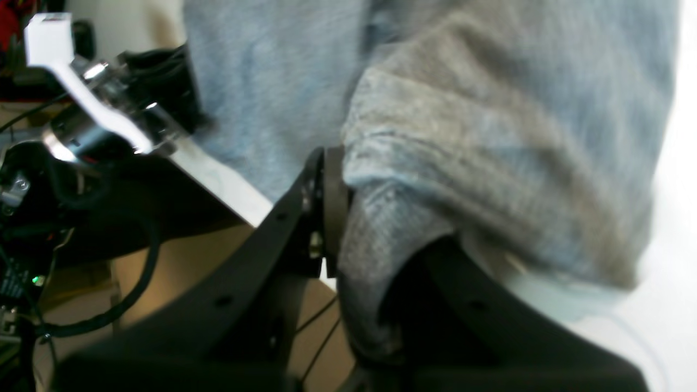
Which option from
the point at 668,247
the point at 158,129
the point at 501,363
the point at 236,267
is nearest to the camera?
the point at 501,363

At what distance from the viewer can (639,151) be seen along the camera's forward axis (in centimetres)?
11.3

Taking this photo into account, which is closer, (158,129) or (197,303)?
(197,303)

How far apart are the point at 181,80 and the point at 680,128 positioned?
0.307m

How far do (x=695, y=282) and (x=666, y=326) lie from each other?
0.024m

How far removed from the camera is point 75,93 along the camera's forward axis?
0.709 ft

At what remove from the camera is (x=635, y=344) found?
142 mm

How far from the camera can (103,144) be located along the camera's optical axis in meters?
0.239

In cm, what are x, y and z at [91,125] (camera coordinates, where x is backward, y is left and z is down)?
(-23.0, 20.1, -5.5)

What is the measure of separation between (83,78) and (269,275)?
25.4cm

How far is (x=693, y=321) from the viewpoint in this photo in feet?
0.423

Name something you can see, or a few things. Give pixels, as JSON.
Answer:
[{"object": "t-shirt", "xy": [490, 136]}]

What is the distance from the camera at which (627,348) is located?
0.472 ft

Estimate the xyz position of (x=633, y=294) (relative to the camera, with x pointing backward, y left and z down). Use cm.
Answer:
(-13.9, -13.4, 4.6)

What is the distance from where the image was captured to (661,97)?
0.358ft

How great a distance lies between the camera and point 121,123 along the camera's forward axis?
22.8cm

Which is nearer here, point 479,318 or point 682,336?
point 479,318

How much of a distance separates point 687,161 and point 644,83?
0.043m
